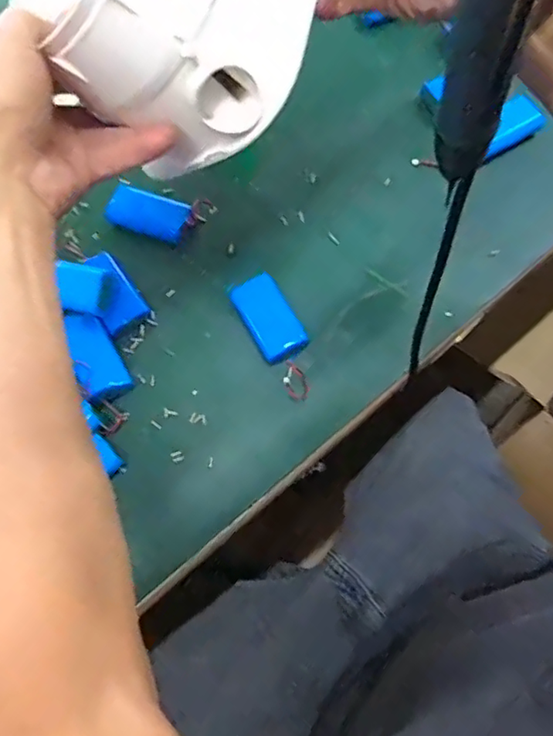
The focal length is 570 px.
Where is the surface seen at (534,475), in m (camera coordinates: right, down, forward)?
(0.348, 0.146, 0.775)

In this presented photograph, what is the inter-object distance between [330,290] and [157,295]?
14.4cm

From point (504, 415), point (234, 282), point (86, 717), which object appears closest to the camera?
point (86, 717)

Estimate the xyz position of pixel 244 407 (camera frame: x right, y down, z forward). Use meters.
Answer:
(-0.025, 0.031, 0.449)

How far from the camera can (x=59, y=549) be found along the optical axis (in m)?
0.231

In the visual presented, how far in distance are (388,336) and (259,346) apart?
0.358ft

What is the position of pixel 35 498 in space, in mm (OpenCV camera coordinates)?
(-98, 53, 233)

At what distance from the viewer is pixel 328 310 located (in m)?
0.472

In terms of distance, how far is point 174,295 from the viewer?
0.478m

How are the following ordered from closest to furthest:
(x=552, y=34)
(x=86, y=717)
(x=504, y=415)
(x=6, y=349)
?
1. (x=86, y=717)
2. (x=6, y=349)
3. (x=552, y=34)
4. (x=504, y=415)

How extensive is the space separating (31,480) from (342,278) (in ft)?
1.043

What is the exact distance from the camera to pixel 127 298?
46.1 cm

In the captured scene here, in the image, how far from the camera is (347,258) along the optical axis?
1.604ft

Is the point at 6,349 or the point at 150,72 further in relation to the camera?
the point at 150,72

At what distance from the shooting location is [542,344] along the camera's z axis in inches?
48.37

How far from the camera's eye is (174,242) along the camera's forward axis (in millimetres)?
483

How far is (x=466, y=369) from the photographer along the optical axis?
81.1cm

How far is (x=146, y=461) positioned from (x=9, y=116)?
0.252 meters

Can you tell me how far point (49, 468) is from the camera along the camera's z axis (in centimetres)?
24.0

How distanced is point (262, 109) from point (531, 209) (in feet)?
1.017

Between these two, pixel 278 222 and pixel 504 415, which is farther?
pixel 504 415

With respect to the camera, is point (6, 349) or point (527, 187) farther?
point (527, 187)

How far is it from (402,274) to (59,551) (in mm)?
352
